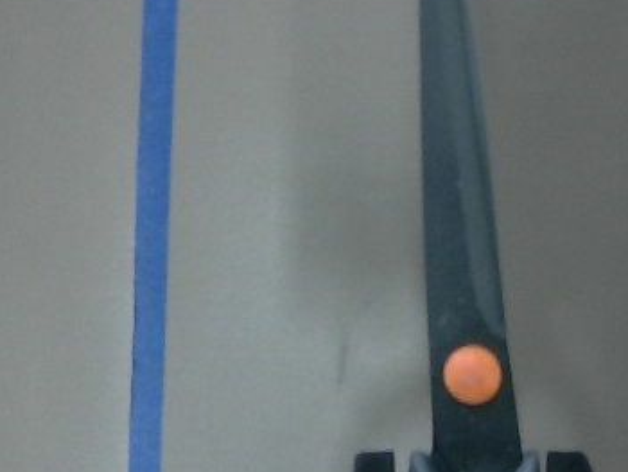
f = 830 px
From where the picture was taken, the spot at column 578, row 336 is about 24 cm away.
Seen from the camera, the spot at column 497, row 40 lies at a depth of 23 cm.
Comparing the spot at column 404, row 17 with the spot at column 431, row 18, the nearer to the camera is the spot at column 431, row 18.
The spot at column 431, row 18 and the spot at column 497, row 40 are 4 cm apart.
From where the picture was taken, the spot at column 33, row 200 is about 26 cm away.
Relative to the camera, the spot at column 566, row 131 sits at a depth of 23 cm.
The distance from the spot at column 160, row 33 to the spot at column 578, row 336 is 15 cm.
